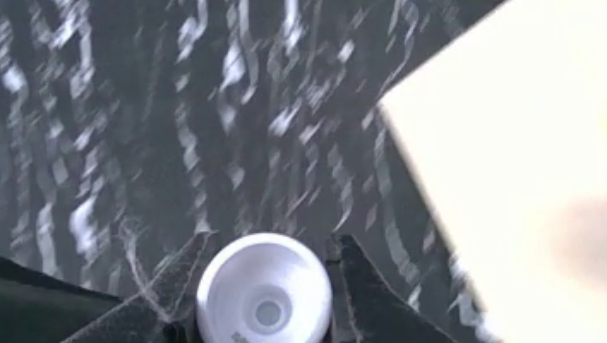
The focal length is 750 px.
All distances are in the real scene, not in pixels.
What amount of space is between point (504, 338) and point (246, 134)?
179 mm

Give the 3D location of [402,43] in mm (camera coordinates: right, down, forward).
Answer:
(46, -60, 347)

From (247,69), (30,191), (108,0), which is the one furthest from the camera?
(30,191)

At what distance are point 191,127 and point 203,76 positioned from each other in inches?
1.27

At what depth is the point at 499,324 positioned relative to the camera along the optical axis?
325mm

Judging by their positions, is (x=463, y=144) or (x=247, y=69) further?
(x=247, y=69)

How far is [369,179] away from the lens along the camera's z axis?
0.365m

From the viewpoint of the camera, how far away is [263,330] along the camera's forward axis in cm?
11.7

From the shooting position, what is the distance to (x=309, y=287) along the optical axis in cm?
11.9

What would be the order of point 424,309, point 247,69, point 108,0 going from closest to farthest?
point 424,309, point 247,69, point 108,0

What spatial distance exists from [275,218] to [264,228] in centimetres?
1.0

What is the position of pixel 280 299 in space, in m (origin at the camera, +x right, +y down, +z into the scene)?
(-0.004, 0.020, 0.119)

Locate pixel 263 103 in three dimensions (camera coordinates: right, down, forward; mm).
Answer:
(-22, -37, 408)

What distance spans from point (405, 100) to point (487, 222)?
69 mm

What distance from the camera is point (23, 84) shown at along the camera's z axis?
22.50 inches

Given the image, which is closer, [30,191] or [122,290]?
[122,290]

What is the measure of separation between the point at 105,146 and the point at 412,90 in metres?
0.246

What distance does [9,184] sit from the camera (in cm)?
59.5

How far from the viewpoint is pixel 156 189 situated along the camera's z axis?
0.473 metres

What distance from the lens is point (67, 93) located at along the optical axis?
20.96 inches

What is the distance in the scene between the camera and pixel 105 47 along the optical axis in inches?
19.61

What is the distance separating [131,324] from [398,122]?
267 mm

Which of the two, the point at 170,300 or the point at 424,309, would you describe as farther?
the point at 424,309
